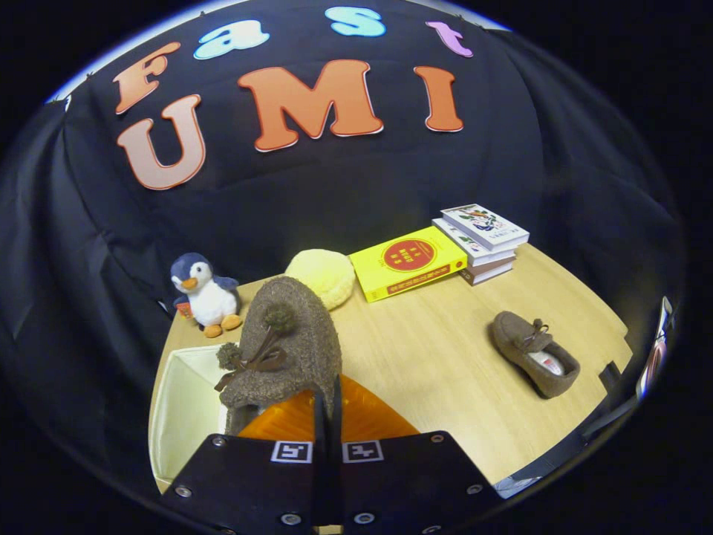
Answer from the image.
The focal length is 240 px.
Prompt: The open cream storage box near <181, 408> or the wooden table near <434, 371>, which one's closer?
Response: the open cream storage box

Prompt: What's the depth to the surface at <316, 344> (cm)?
Response: 13.6 cm

Prompt: Which one's further back, the surface at <519, 340> or the surface at <122, 266>?
Response: the surface at <122, 266>

Prompt: What's the straight distance from the open cream storage box near <181, 408> over to the wooden table near <434, 371> (cm)?
Response: 41.7 cm

